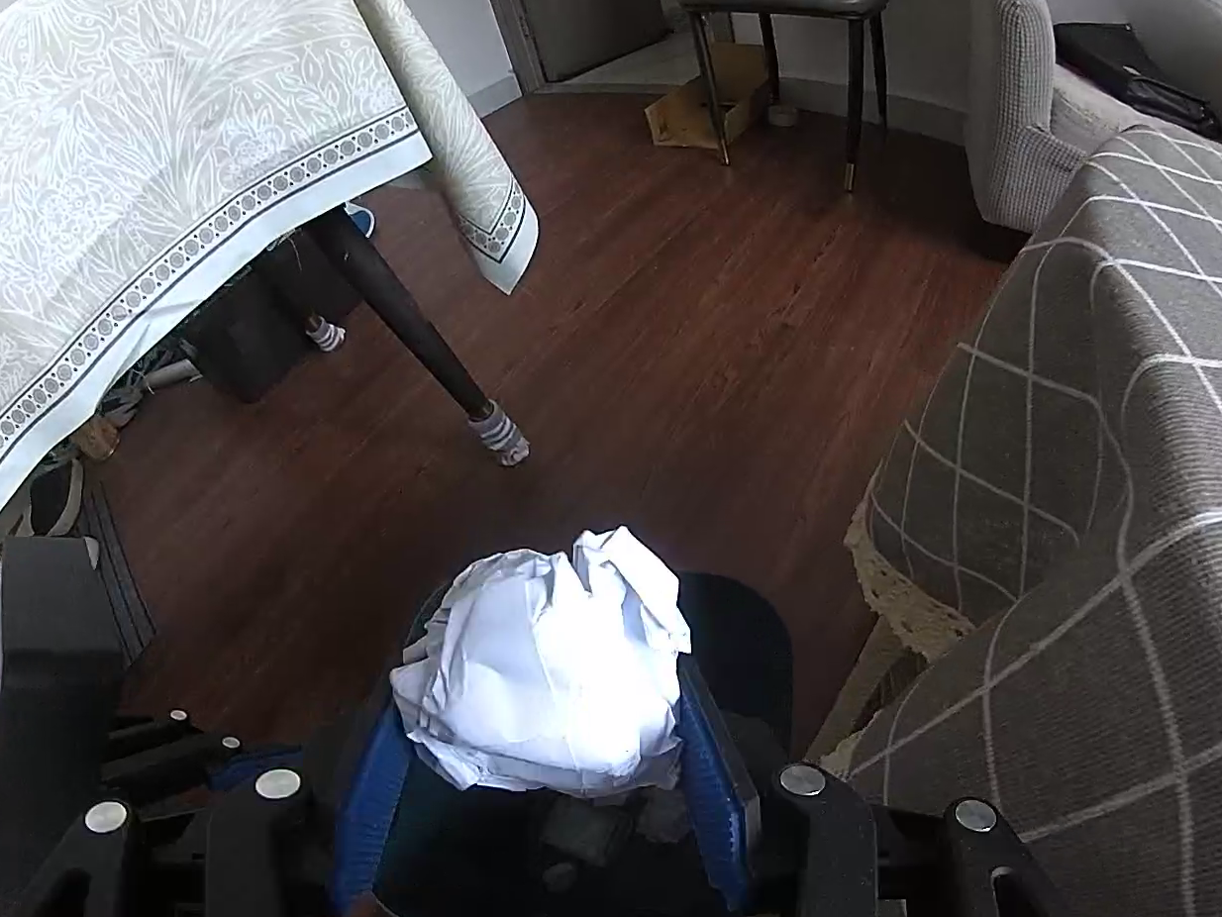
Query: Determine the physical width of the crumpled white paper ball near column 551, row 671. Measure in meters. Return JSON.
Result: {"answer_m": 0.050}
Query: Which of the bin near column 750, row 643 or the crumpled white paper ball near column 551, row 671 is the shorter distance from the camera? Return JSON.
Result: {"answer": "crumpled white paper ball"}
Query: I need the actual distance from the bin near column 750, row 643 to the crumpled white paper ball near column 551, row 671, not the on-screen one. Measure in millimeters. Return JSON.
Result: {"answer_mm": 261}
